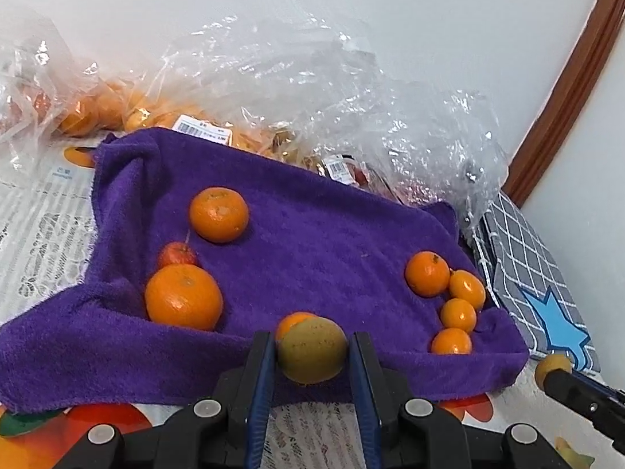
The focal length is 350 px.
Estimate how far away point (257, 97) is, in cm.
36.6
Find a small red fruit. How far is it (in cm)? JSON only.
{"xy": [178, 253], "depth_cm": 19.3}
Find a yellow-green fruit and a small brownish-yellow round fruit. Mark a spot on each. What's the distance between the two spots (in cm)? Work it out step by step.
Yellow-green fruit: at (311, 349), depth ~ 11.9 cm
Small brownish-yellow round fruit: at (553, 362), depth ~ 17.7 cm
Gap across the image ~ 15.8 cm
Depth gap = 17.7 - 11.9 = 5.8 cm
Straight-line distance = sqrt(gap across the image**2 + depth gap**2) = sqrt(15.8**2 + 5.8**2) = 16.8 cm
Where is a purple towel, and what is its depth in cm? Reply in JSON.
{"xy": [327, 248], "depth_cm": 30.8}
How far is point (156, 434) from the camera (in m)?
0.073
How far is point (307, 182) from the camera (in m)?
0.336
